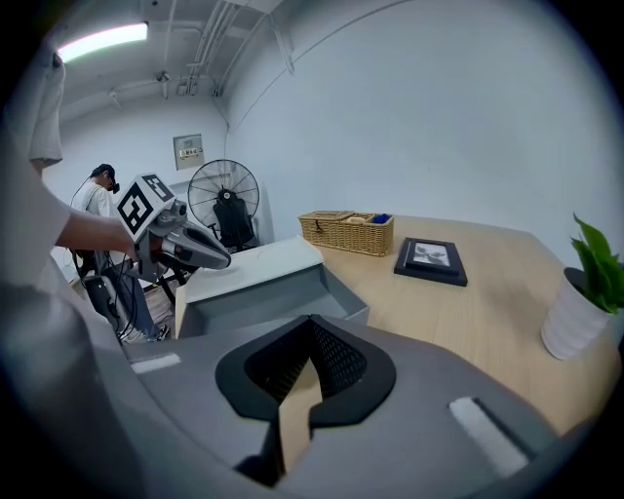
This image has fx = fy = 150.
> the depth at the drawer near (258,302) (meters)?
Looks like 0.236 meters.
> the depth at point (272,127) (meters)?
Looks like 1.222 meters.
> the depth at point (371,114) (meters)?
Looks like 0.632 meters.
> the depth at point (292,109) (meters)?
Looks like 0.978 meters.
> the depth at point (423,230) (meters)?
Looks like 0.494 meters.
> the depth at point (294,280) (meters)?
Looks like 0.259 meters.
